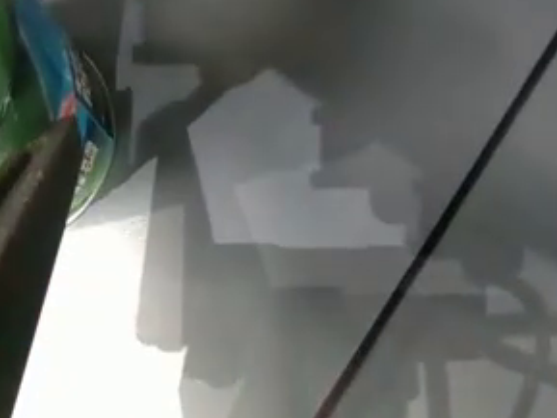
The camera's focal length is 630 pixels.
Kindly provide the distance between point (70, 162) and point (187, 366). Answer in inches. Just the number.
3.5
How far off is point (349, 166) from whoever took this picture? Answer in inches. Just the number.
8.0
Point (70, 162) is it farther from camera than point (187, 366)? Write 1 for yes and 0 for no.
0
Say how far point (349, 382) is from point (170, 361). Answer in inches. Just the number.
2.1
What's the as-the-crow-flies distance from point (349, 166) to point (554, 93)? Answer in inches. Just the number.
3.1
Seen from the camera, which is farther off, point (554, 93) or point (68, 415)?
point (554, 93)
